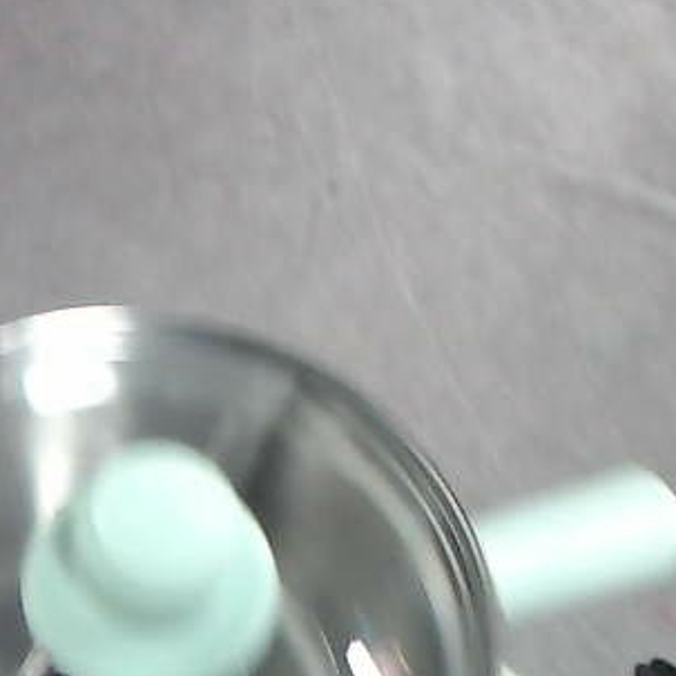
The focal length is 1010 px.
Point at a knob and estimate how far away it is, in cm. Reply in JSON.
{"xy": [152, 574], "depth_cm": 18.2}
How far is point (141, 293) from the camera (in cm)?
45.3
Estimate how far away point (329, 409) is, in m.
0.256
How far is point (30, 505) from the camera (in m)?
0.231
